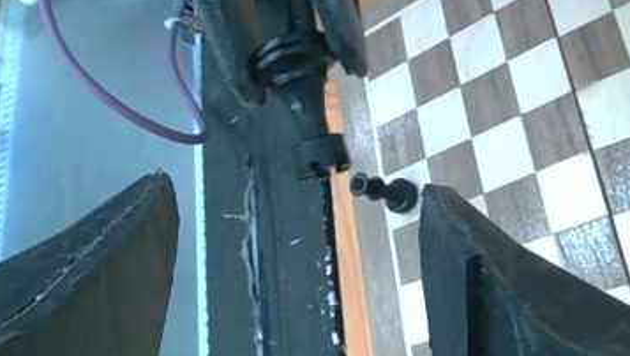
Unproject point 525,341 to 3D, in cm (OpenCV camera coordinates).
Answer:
(2.0, 1.5, 7.2)

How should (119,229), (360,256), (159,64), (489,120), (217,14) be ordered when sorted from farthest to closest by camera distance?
(159,64) → (360,256) → (489,120) → (217,14) → (119,229)

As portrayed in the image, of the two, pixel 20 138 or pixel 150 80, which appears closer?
pixel 150 80

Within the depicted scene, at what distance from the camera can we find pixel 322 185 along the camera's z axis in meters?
0.50

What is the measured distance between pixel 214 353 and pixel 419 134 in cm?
22.5

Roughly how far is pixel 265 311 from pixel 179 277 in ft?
0.33

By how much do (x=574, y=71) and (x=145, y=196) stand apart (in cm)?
27.3

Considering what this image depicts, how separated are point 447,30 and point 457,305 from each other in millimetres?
329

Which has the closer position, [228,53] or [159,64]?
[228,53]

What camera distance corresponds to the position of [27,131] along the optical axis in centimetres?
84.0

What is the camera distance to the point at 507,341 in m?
0.08

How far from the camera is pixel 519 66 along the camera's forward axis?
0.38 metres

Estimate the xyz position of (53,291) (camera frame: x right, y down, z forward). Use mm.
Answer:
(-31, 13, 92)

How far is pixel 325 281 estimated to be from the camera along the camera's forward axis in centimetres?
47.8

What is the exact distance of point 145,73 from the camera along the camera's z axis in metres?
0.69

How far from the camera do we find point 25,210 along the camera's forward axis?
0.80 meters

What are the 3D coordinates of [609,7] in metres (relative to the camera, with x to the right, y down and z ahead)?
(0.138, -0.080, 0.346)

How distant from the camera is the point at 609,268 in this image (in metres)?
0.33

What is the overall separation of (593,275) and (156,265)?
0.25 meters

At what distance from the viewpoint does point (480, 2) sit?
401 mm

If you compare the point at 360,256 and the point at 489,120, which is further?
the point at 360,256

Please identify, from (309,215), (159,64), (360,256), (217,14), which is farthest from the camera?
(159,64)

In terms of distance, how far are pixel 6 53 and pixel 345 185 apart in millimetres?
638
